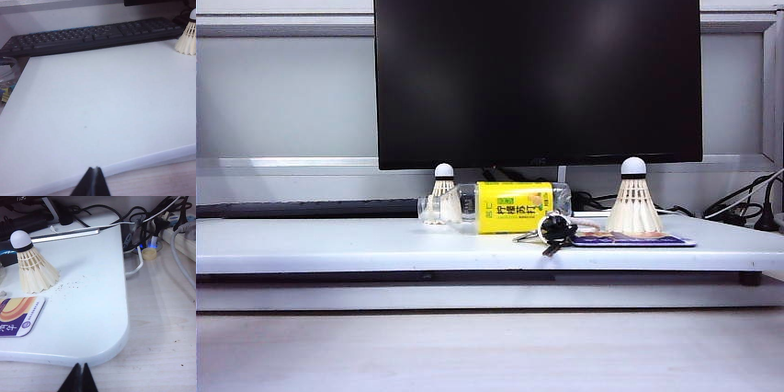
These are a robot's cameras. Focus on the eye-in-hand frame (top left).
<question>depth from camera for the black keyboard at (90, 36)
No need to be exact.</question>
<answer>About 44 cm.</answer>
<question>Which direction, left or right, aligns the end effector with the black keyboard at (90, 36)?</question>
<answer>Left.</answer>
